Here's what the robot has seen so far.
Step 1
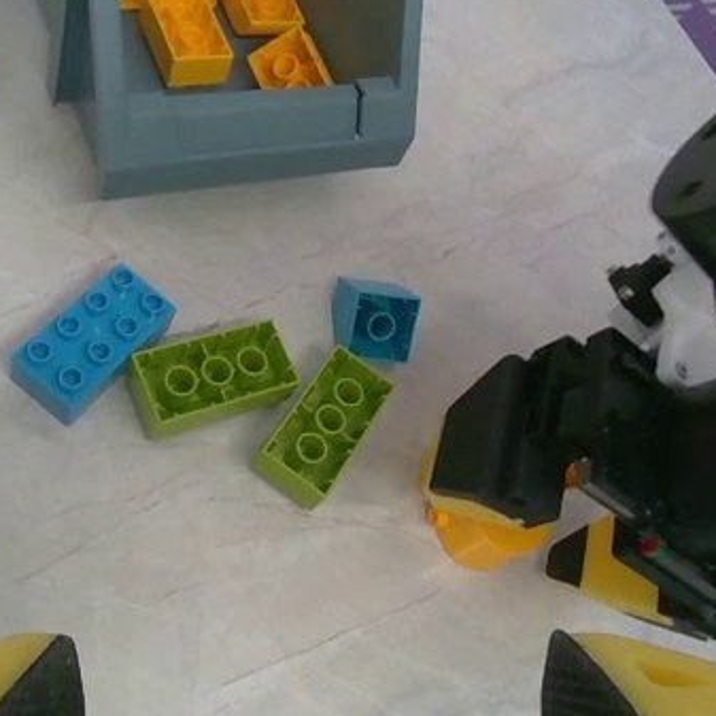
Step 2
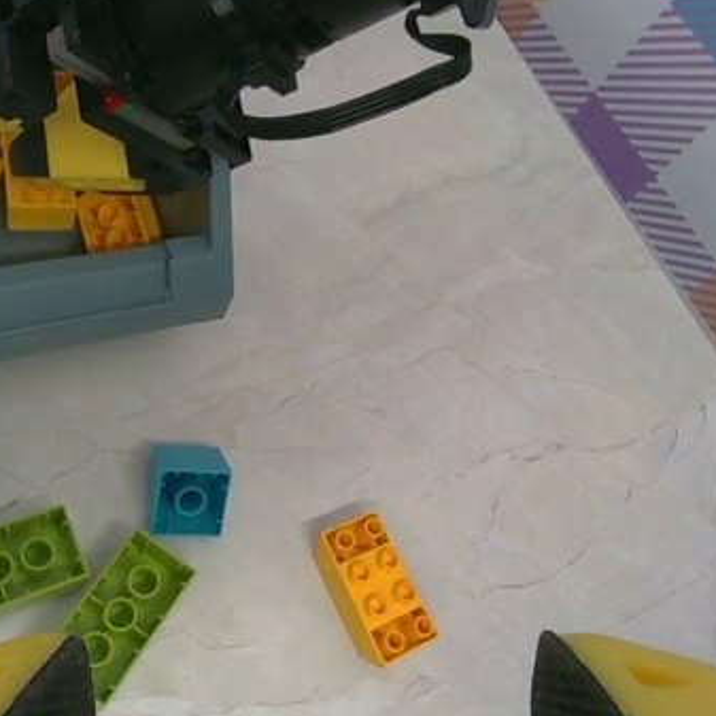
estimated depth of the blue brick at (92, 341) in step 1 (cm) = 32.9
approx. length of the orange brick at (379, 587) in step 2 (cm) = 6.2
